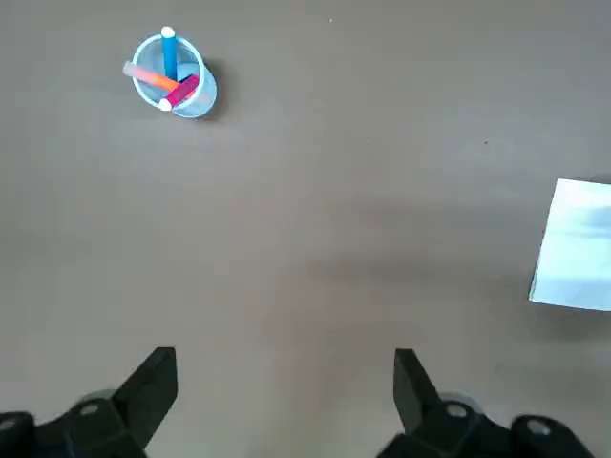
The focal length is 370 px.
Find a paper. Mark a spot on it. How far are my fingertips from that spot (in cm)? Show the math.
Where the fingertips would meet: at (287, 354), depth ≈ 15.6 cm
Paper: at (574, 266), depth ≈ 62.7 cm
Ahead = object depth - fingertip depth = 62.7 - 15.6 = 47.1 cm
Right of the fingertips ≈ 46.4 cm
Down from the fingertips ≈ 0.5 cm
Straight-line distance = sqrt(ahead^2 + right^2 + down^2) = sqrt(47.1^2 + 46.4^2 + 0.5^2) = 66.1 cm
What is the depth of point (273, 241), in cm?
60.7
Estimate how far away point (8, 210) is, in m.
0.59
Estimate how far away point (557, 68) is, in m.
0.56
